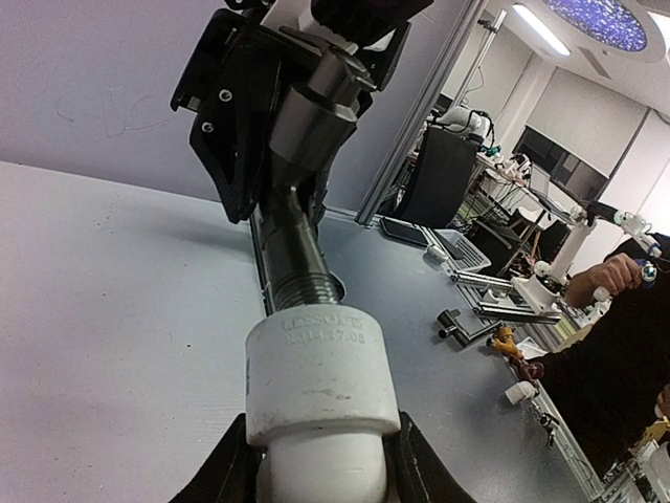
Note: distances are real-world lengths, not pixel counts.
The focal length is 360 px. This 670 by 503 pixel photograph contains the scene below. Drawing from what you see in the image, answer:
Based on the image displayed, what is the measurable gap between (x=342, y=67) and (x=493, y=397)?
0.66 m

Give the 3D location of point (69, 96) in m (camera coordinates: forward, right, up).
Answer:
(0.547, -0.517, 0.298)

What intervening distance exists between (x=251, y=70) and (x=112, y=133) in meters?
0.65

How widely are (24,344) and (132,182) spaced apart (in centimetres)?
46.4

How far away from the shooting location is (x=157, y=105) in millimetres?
623

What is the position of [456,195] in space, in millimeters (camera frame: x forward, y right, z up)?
(1614, 624, 237)

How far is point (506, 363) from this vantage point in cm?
68.5

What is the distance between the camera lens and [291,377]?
7.1 centimetres

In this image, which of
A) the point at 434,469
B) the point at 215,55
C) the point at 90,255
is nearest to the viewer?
the point at 434,469

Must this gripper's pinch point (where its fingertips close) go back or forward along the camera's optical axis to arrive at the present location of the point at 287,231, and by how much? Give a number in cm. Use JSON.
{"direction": "forward", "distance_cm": 2.5}

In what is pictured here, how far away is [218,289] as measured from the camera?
21.67 inches

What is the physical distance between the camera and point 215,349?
456 mm

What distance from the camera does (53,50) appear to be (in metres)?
0.48

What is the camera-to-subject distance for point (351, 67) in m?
0.11

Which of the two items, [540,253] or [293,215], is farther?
[540,253]

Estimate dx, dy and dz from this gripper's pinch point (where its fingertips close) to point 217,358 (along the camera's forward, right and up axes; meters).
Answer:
(0.353, -0.146, -0.100)

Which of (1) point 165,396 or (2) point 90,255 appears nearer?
(1) point 165,396

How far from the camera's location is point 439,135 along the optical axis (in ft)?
4.55

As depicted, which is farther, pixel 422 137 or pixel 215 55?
pixel 422 137

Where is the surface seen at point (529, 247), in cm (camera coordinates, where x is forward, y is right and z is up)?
(355.9, 227.5, -3.0)

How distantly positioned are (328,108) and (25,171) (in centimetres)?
76.5

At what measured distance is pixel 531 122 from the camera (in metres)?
5.07

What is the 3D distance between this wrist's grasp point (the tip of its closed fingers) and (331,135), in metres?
0.10

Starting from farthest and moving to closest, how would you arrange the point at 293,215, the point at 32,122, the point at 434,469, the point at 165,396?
the point at 32,122 → the point at 165,396 → the point at 293,215 → the point at 434,469

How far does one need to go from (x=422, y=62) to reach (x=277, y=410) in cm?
81.5

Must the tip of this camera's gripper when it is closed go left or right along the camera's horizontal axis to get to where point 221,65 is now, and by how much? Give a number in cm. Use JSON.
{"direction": "left", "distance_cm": 5.1}

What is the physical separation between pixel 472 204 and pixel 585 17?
240.8 cm
